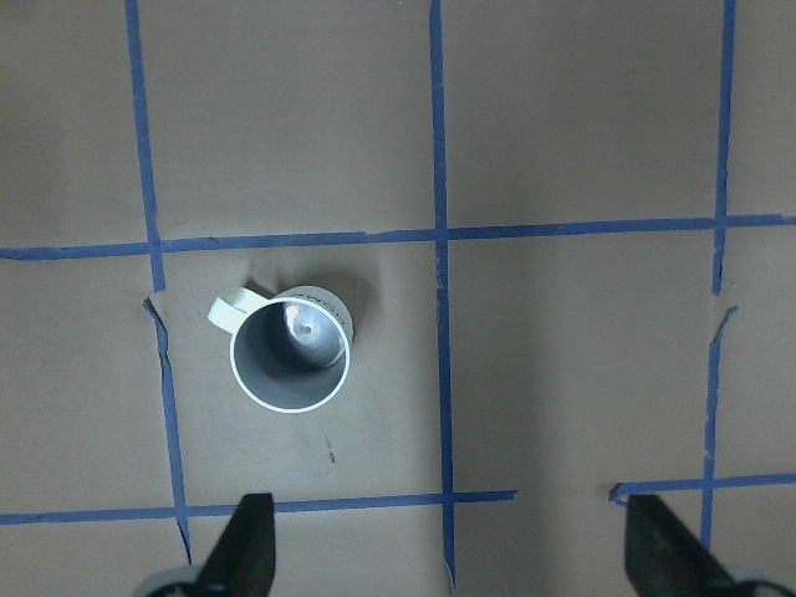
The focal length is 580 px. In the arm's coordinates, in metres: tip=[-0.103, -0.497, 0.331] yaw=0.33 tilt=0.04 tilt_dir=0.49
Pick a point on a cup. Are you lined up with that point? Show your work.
Cup: at (291, 336)
Where the gripper would land: (404, 325)
Gap right in the picture ≈ -0.098 m
Gap up in the picture ≈ -0.008 m
Picture right, in the arm's axes = (cos(yaw), sin(yaw)) = (cos(0.33), sin(0.33)) = (0.946, 0.324)
Picture up, in the arm's axes = (-sin(yaw), cos(yaw)) = (-0.324, 0.946)
Move = gap right × picture right + gap up × picture up = -0.098 × (0.946, 0.324) + (-0.008) × (-0.324, 0.946) = (-0.090, -0.039) m
Goal = tip + move = (-0.103, -0.497) + (-0.090, -0.039) = (-0.193, -0.536) m
Length of the move = √((-0.090)² + (-0.039)²) = 0.098 m
Lined up (within 0.02 m)? 0.098 ≥ 0.02, so no
